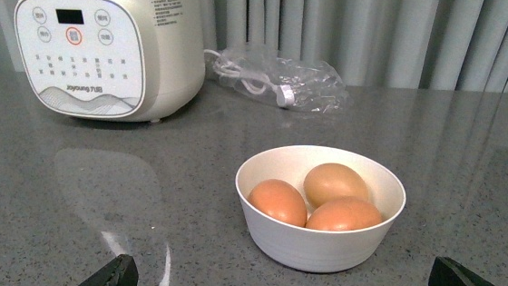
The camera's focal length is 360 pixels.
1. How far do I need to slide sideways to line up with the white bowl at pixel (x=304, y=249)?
About 2.7 cm to the right.
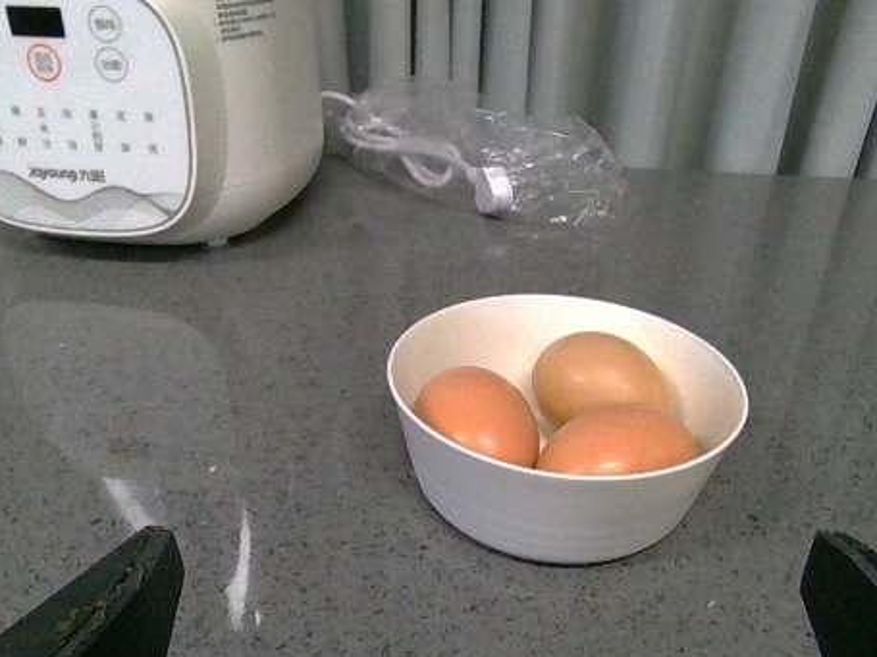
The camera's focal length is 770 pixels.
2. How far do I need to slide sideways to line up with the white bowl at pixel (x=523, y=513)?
About 2.3 cm to the right.
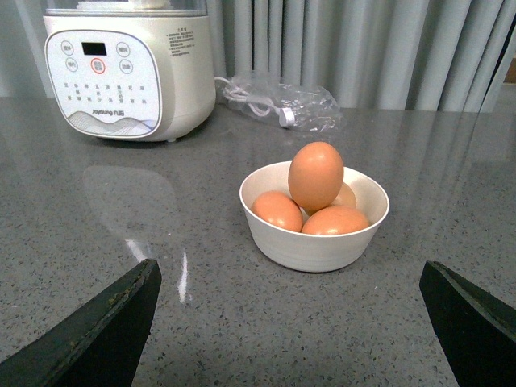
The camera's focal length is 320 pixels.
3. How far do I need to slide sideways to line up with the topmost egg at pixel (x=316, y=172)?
About 3.4 cm to the right.
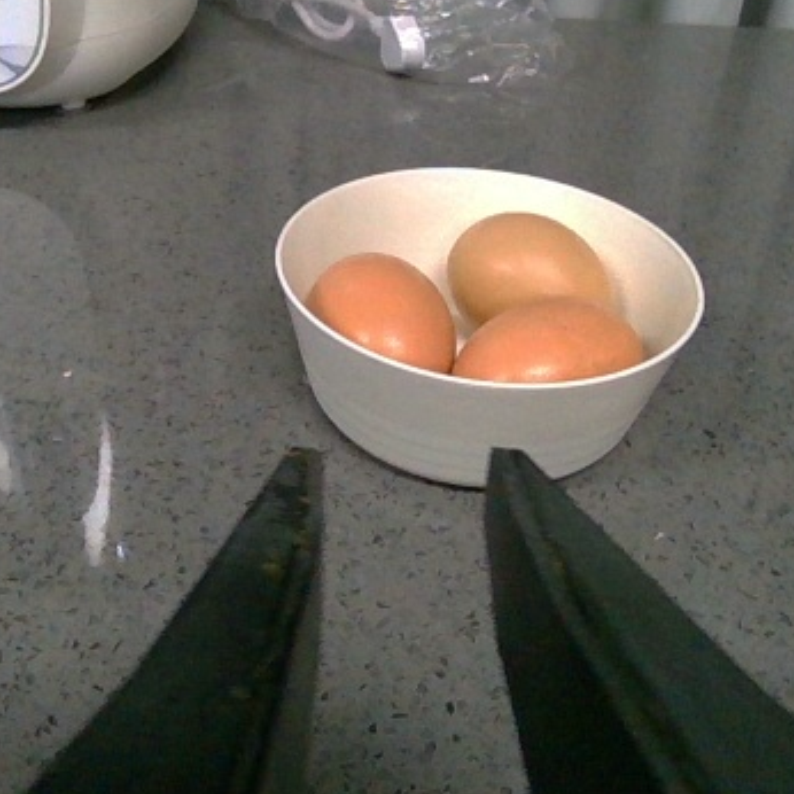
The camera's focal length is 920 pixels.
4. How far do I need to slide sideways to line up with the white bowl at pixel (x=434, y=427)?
About 2.2 cm to the right.
